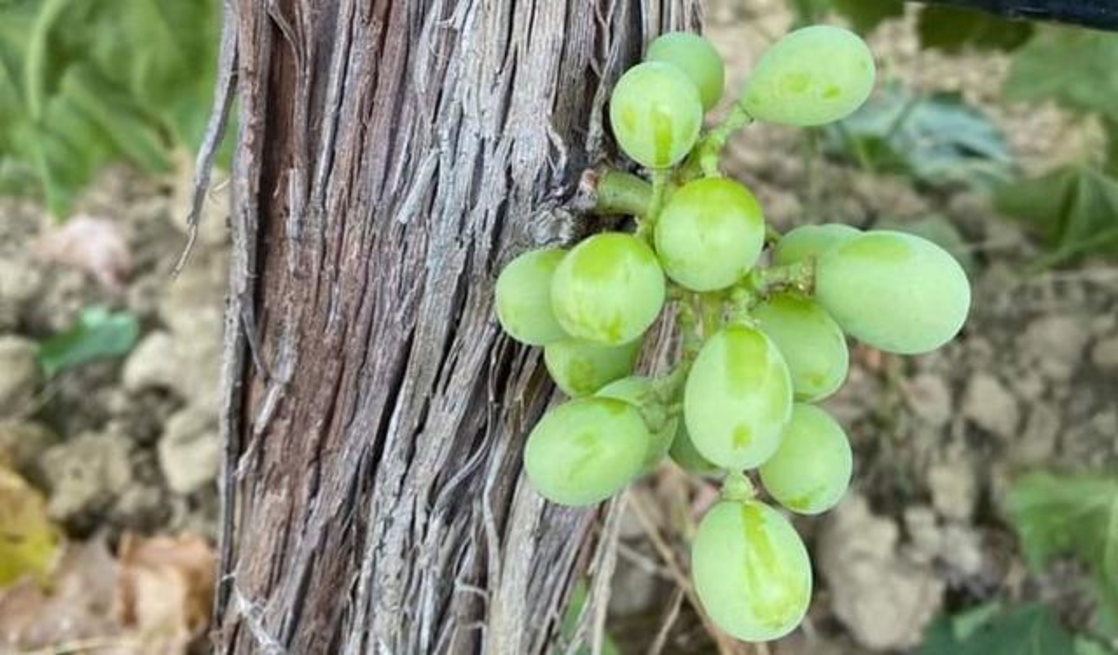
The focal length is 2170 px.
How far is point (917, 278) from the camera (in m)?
0.319
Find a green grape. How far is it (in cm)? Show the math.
Location: (893, 290)
Edges: (816, 269), (966, 311)
Span in the image = sqrt((966 - 816)^2 + (311 - 269)^2) = 156 px
Physical span ≈ 2.3 cm
Distance = focal length * physical span / span in the image = 2170 * 2.3 / 156 = 32.0 cm
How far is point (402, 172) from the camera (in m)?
0.371
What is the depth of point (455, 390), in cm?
38.3
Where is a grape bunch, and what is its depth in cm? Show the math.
Location: (722, 320)
Edges: (711, 619), (717, 53)
Span in the image = sqrt((717 - 711)^2 + (619 - 53)^2) = 566 px
Physical span ≈ 8.5 cm
Distance = focal length * physical span / span in the image = 2170 * 8.5 / 566 = 32.6 cm
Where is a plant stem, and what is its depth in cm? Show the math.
Location: (713, 145)
Edges: (685, 179), (745, 109)
Span in the image = sqrt((745 - 685)^2 + (179 - 109)^2) = 92 px
Physical span ≈ 1.4 cm
Distance = focal length * physical span / span in the image = 2170 * 1.4 / 92 = 33.0 cm
